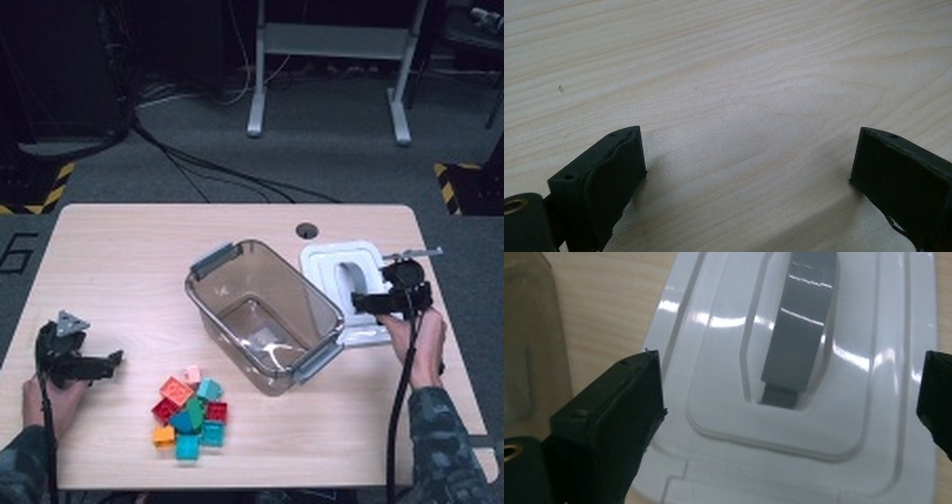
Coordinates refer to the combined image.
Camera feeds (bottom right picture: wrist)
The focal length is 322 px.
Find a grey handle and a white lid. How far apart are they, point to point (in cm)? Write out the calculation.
Grey handle: pixel (802, 323), depth ≈ 16.0 cm
White lid: pixel (862, 263), depth ≈ 22.1 cm
Offset across the image ≈ 6.7 cm
Depth offset = 22.1 - 16.0 = 6.1 cm
Total distance = sqrt(offset across the image^2 + depth offset^2) = sqrt(6.7^2 + 6.1^2) = 9.1 cm
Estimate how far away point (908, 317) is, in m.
0.201
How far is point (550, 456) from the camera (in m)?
0.062
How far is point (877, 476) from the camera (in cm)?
16.0
